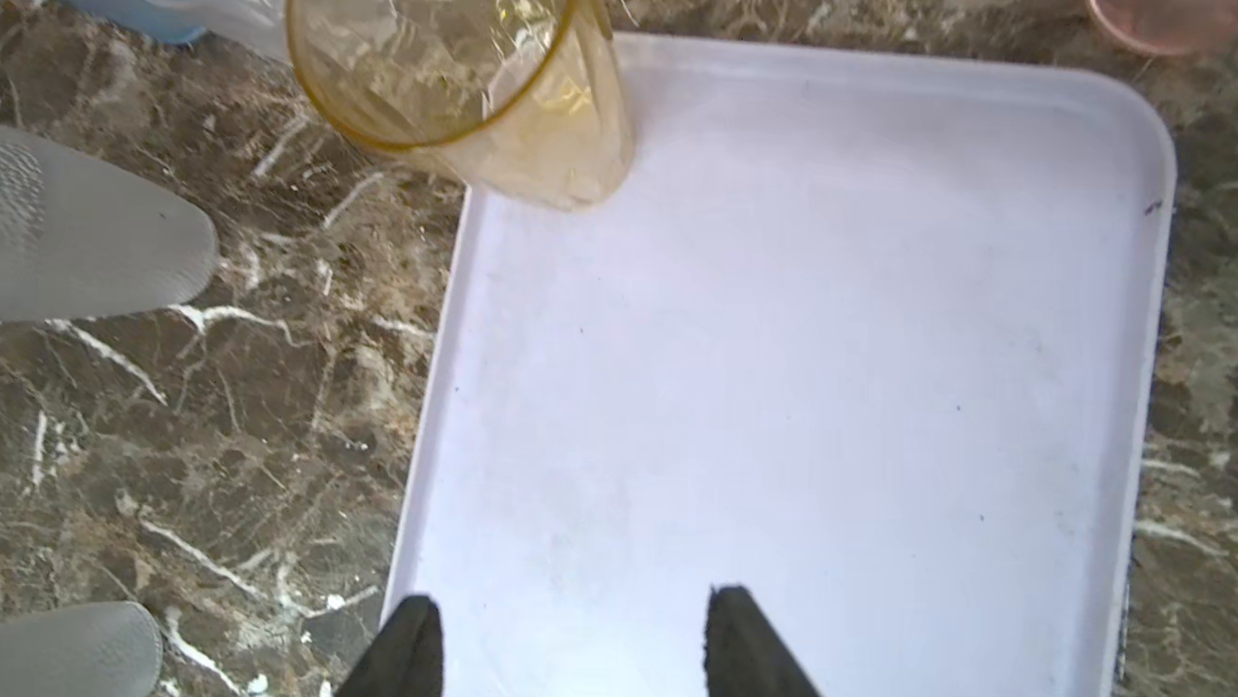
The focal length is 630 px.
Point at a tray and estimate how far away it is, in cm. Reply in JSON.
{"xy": [796, 375], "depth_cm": 25.6}
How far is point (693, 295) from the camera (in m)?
0.27
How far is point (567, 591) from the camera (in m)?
0.27
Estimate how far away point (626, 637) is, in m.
0.26
